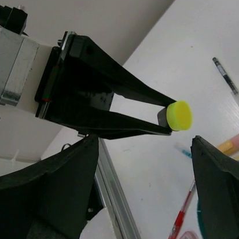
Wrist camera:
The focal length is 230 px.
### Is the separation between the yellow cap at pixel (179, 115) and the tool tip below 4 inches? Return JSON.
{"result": true}

